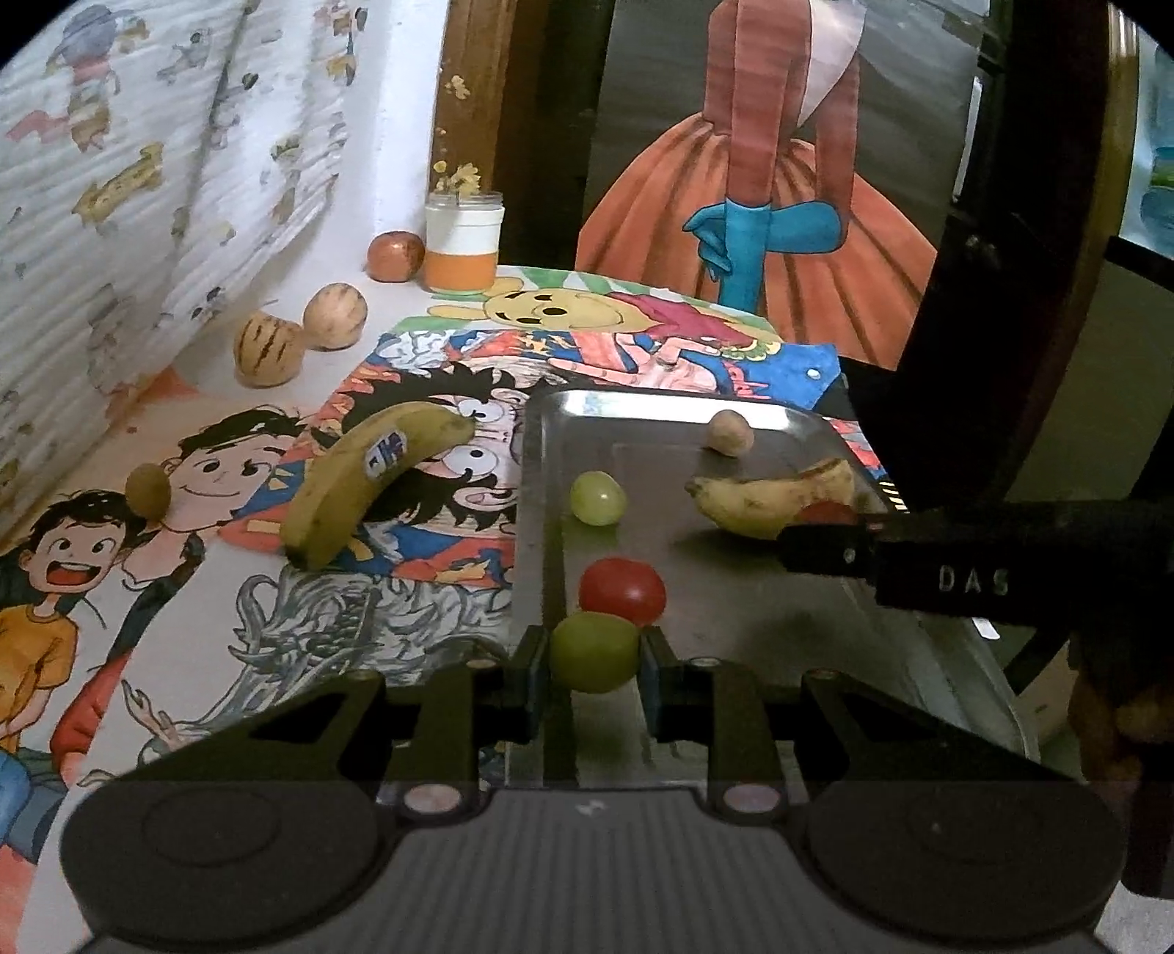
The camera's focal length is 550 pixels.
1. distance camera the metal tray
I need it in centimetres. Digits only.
22.3
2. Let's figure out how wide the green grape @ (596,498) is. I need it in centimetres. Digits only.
2.6
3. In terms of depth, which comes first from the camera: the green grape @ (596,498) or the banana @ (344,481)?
banana
